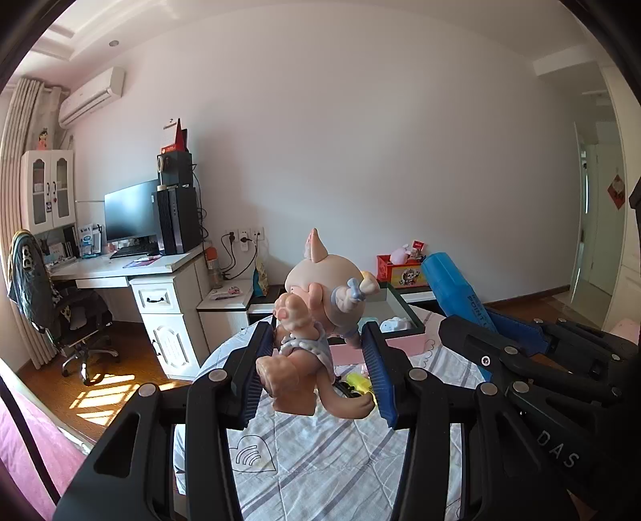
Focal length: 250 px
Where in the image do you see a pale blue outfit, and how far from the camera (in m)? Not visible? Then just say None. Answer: (322, 352), 0.10 m
